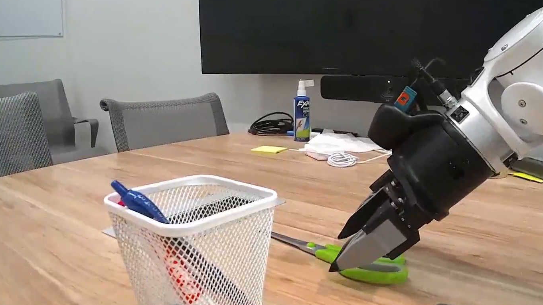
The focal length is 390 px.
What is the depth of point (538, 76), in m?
0.29
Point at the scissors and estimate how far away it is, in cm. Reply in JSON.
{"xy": [384, 270], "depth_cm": 37.7}
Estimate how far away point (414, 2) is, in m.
1.01
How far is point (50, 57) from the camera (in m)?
2.19
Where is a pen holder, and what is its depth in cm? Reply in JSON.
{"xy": [200, 262], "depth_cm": 23.8}
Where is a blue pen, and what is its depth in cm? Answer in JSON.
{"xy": [136, 201], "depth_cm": 23.9}
